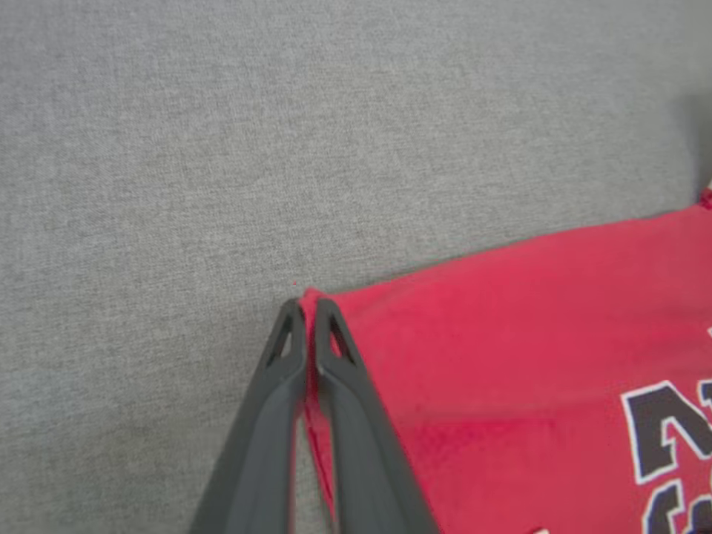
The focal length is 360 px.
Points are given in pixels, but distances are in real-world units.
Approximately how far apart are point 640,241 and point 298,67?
193mm

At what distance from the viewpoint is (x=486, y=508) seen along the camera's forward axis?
14.2 centimetres

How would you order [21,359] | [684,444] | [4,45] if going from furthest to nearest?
1. [684,444]
2. [4,45]
3. [21,359]

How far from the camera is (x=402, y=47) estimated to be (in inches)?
7.62

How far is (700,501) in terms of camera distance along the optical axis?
17.0cm

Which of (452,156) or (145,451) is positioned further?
(452,156)

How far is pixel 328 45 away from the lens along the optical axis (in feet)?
0.59

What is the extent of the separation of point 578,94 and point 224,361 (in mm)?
237

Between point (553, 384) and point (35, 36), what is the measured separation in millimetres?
270

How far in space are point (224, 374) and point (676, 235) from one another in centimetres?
24.0

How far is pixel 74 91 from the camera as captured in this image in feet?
0.46

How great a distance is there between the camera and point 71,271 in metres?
0.12

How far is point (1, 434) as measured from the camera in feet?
0.34

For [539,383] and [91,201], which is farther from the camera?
[539,383]

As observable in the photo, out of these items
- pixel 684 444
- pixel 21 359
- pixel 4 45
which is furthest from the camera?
pixel 684 444

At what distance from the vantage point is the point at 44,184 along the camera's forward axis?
0.13 m

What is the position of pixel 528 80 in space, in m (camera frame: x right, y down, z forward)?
(0.094, -0.103, 0.211)

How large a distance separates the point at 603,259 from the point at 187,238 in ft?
0.63

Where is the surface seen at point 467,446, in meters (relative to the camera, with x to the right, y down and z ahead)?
(0.045, 0.072, 0.147)

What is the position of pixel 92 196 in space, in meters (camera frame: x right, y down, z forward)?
(-0.102, -0.028, 0.131)

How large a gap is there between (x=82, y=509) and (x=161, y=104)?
0.16 metres

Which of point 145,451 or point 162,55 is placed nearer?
point 145,451

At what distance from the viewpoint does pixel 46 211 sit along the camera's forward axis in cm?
12.5
